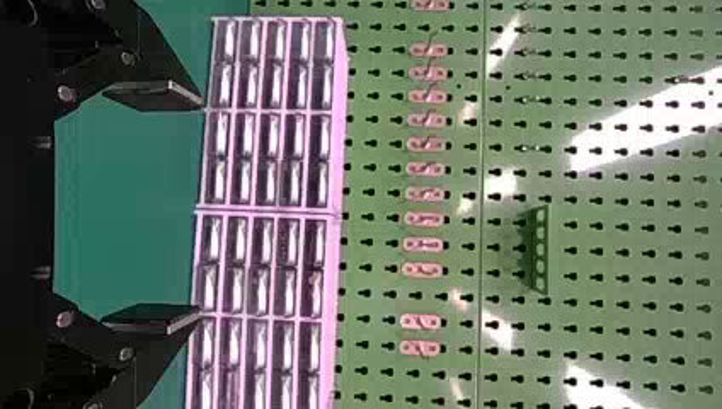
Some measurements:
> Can you measure the surface at (685, 51) to the surface at (554, 164), in centimetres?
35.4 centimetres
> Determine the distance from the surface at (697, 181) to the surface at (303, 58). Answer in centimetres.
80.5 centimetres
> What's the camera's distance to the surface at (160, 157), in centimetres?
50.5 centimetres
> Assess if the surface at (303, 58) is at a larger distance from the camera than the surface at (697, 181). Write 1 for yes and 0 for no.
0
> i need the depth for the surface at (533, 249)
Answer in centimetres.
69.4 centimetres
> Find the distance between the surface at (160, 157) and the surface at (501, 224). Answer in centimetres.
60.5 centimetres
